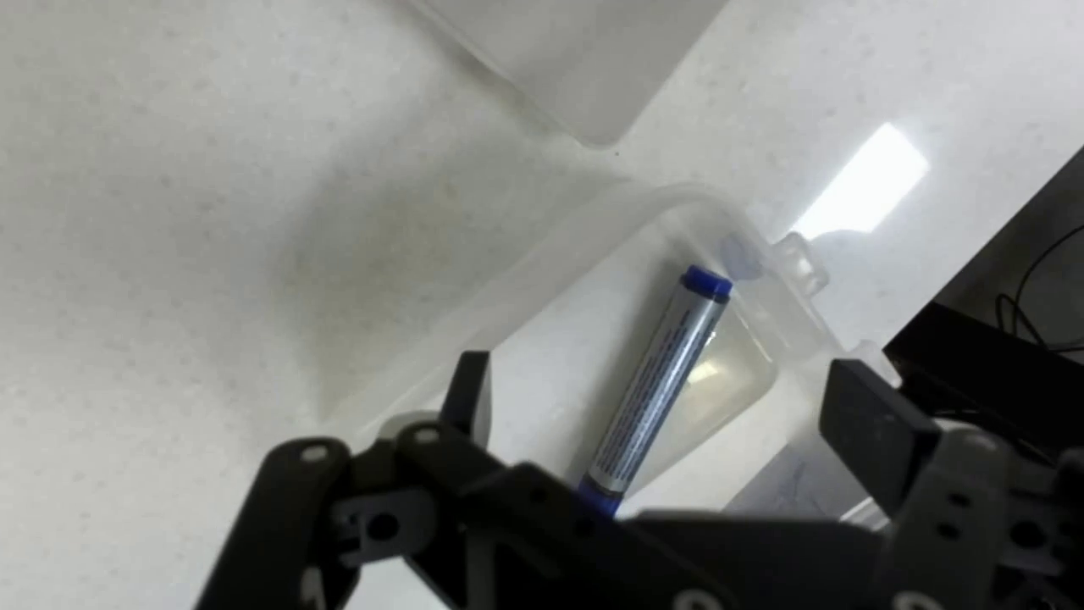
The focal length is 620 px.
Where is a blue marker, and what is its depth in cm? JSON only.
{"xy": [656, 389], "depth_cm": 23.0}
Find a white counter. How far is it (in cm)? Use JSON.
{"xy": [127, 254], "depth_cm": 21.8}
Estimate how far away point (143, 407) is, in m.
0.236
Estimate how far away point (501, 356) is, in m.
0.239
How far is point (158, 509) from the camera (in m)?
0.249
